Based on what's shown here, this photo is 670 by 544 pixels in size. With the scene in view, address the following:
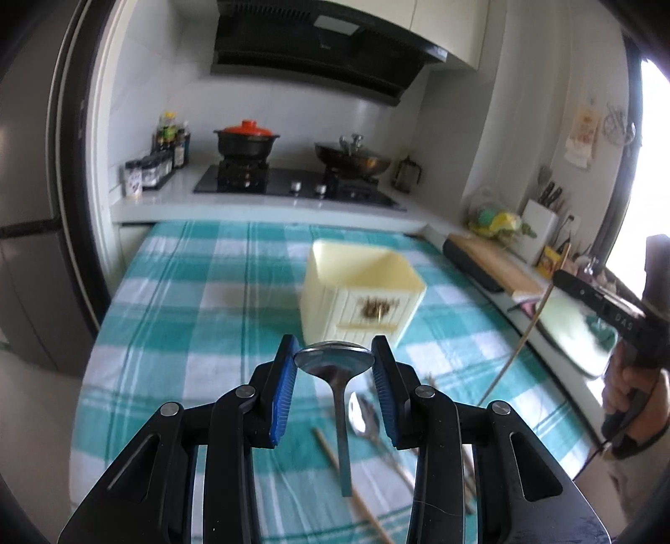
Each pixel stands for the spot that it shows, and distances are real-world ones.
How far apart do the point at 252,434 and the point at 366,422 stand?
10.35 inches

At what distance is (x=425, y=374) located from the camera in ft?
1.251

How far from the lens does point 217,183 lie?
2.511 ft

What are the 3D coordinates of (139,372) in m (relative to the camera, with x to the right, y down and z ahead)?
(-0.261, 0.129, 0.260)

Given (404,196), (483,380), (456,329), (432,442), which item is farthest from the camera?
(404,196)

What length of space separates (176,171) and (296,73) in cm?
64.3

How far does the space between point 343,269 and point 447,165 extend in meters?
0.923

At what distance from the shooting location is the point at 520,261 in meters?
0.833

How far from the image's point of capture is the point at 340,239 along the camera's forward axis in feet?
2.343

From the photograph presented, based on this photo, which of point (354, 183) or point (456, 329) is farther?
point (354, 183)

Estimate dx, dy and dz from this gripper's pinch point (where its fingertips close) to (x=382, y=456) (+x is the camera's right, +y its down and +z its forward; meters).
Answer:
(0.060, 0.183, 0.125)

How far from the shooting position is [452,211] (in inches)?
40.10

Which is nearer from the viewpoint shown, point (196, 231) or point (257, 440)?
point (257, 440)

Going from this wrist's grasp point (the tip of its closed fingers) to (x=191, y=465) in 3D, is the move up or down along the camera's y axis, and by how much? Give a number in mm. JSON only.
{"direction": "down", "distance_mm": 21}

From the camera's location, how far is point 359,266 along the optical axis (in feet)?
1.450

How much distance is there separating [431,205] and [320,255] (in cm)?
93.3

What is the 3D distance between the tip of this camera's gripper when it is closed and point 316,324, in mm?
227

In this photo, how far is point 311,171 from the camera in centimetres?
120.0

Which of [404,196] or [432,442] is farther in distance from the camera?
[404,196]

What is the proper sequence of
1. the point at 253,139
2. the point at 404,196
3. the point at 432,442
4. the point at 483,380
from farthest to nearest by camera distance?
the point at 404,196, the point at 253,139, the point at 483,380, the point at 432,442

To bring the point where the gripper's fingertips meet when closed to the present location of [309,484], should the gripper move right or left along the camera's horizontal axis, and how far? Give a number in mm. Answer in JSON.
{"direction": "left", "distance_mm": 25}

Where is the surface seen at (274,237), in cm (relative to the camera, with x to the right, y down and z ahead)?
(-14.9, -10.0, 64.5)

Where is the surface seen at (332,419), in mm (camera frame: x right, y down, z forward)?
(0, 179, 291)

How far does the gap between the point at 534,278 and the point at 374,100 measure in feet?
3.567

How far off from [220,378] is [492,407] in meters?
0.322

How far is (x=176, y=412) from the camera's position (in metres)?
0.061

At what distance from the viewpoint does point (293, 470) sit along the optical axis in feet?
0.732
